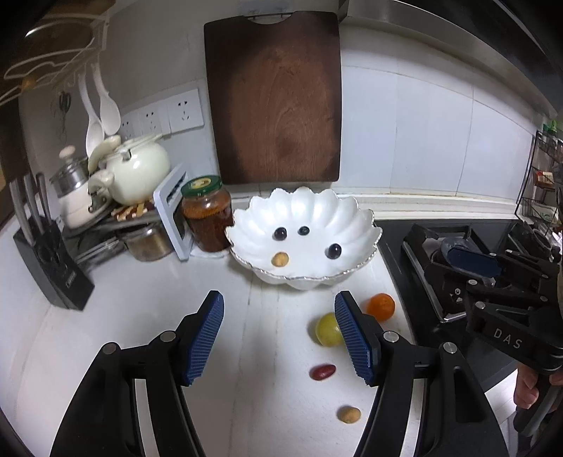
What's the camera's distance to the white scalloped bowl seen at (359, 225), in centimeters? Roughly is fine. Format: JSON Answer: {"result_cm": 42}
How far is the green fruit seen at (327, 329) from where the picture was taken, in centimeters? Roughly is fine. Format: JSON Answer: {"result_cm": 25}
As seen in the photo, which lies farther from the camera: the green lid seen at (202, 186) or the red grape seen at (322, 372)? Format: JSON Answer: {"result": "green lid"}
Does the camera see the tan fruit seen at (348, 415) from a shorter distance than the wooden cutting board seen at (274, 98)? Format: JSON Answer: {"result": true}
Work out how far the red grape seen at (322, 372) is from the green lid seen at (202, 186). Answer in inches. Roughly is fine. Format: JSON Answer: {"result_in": 14}
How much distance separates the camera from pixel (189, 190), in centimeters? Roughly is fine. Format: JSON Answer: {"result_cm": 37}
